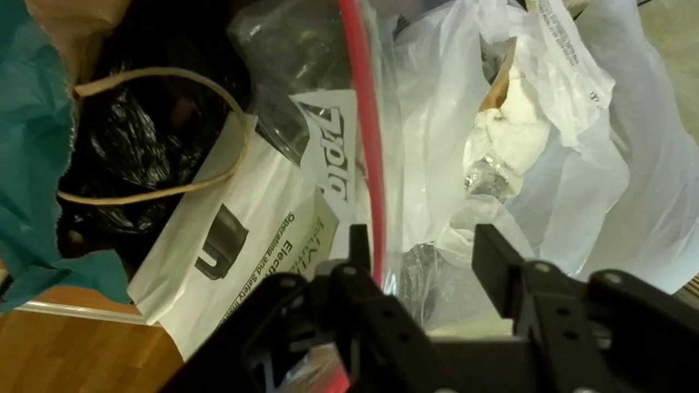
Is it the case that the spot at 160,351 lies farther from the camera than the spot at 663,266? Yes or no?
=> Yes
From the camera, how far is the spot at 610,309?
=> 11.4 centimeters
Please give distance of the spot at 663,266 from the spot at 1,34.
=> 85.8 centimeters
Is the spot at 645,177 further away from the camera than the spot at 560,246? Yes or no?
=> Yes
